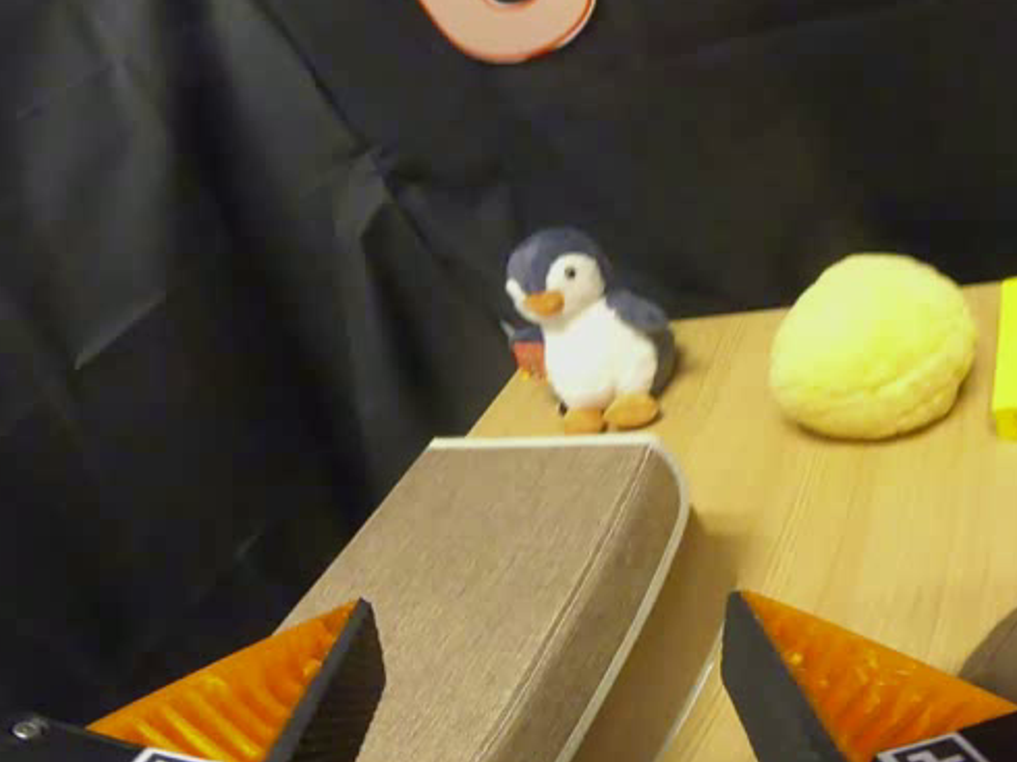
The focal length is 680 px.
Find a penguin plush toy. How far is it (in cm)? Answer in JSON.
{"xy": [609, 347], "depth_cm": 65.1}
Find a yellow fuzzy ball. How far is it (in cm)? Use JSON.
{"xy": [876, 331], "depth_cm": 46.0}
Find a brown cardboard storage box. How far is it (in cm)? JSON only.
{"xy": [507, 555], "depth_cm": 34.3}
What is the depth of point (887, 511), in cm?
44.0
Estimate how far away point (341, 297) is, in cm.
100.4
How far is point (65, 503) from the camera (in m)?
0.705
